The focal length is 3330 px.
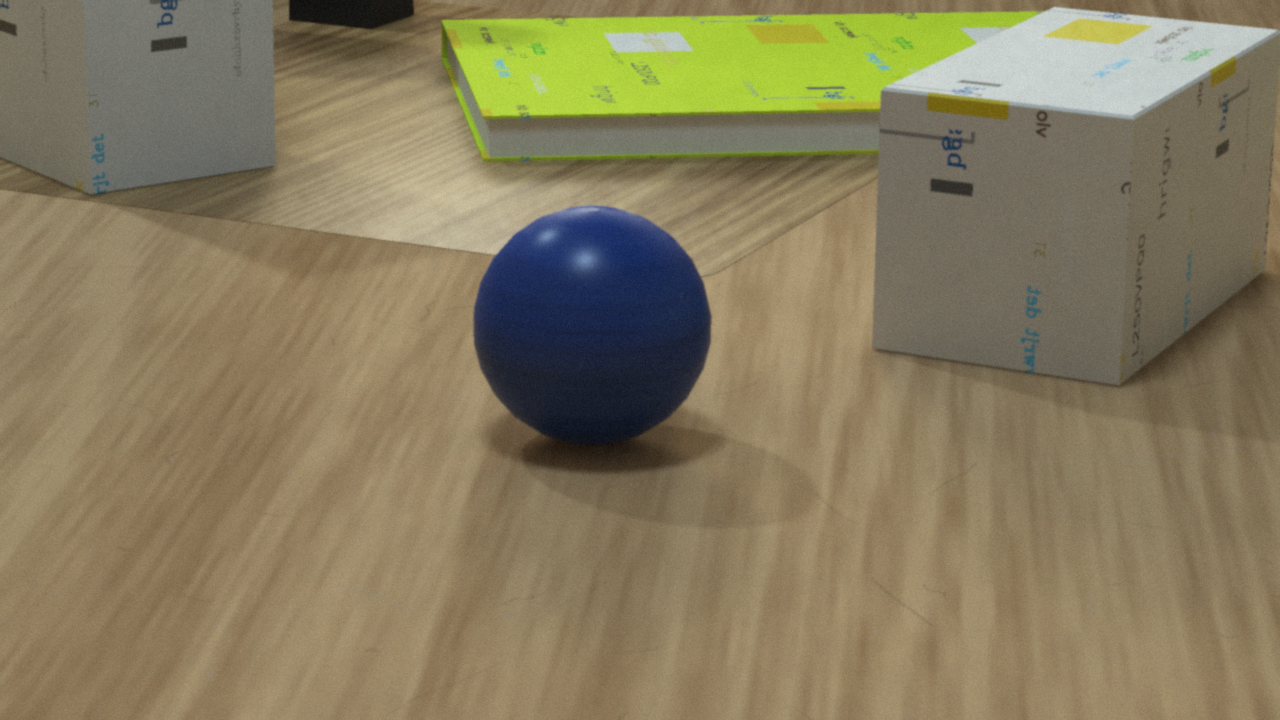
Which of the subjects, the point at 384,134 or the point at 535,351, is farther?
the point at 384,134

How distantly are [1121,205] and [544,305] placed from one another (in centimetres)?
15.9

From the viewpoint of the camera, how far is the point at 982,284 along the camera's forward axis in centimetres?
85.6

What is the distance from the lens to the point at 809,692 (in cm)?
65.1

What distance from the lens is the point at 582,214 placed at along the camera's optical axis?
2.563 feet

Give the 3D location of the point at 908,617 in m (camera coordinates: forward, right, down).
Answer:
(0.691, 0.056, 0.053)

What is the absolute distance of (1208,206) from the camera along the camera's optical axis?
2.935 ft

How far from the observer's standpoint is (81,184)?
1.025 metres

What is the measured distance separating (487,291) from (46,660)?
0.163m

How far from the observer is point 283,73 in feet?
3.931

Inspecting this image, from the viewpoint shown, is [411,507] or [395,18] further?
[395,18]

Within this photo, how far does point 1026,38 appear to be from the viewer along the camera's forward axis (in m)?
0.918

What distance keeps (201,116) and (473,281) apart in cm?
14.7

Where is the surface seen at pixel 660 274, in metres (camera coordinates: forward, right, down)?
(0.772, 0.005, -0.020)

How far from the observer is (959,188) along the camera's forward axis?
33.54 inches

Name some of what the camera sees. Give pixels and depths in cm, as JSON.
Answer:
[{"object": "box", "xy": [1073, 192], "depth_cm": 83.8}]

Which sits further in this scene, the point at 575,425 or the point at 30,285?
the point at 30,285

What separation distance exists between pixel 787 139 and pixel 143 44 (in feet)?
0.695
